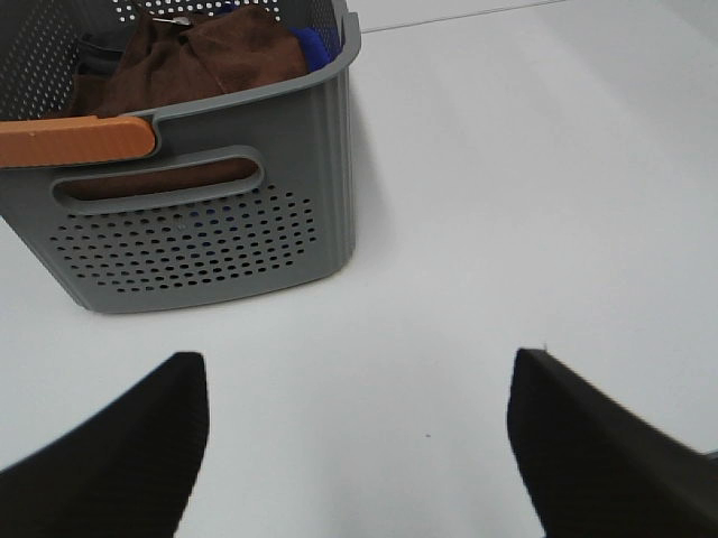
Q: Quick one: depth of the dark-brown towel at pixel (192,57)?
[1] 18 inches [2] 30 inches
A: 1
Q: How much extra distance from the camera does the grey perforated basket at pixel (192,248) have compared with the orange handle at pixel (74,141)?
[1] 6 inches [2] 9 inches [3] 4 inches
A: 3
Q: Find the depth of the spot at pixel (164,284).
[1] 16 inches [2] 34 inches [3] 23 inches [4] 11 inches
A: 1
Q: Give me the depth of the spot at pixel (628,485). Round it.
A: 3 inches.
Q: Where along the depth axis is the spot at pixel (119,158), counting from the camera?
[1] 12 inches [2] 5 inches
A: 1
Q: What's the camera's distance to the spot at pixel (329,404)?
[1] 28 inches [2] 15 inches [3] 5 inches [4] 8 inches
A: 2
Q: Which is closer: the spot at pixel (699,390), the spot at pixel (84,169)?
[1] the spot at pixel (84,169) [2] the spot at pixel (699,390)
A: 1
Q: Estimate depth: the spot at pixel (83,233).
[1] 14 inches [2] 9 inches [3] 4 inches [4] 6 inches
A: 1
